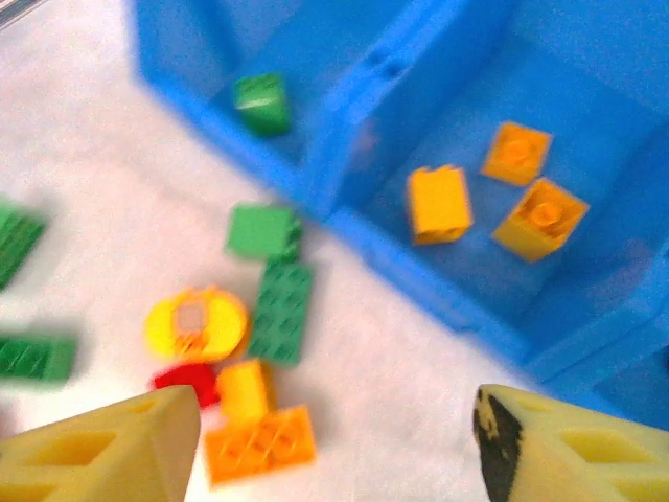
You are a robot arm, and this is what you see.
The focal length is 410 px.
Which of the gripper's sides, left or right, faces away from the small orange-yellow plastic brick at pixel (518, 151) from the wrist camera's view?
left
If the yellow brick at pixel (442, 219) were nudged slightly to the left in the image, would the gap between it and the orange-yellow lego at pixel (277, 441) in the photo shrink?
yes
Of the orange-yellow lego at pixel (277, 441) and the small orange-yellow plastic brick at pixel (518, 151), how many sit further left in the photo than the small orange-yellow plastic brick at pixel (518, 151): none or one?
one
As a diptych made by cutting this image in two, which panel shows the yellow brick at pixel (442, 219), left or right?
right
